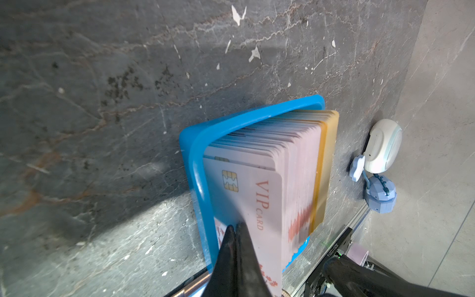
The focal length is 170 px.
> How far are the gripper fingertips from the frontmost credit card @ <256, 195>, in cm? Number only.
3.4
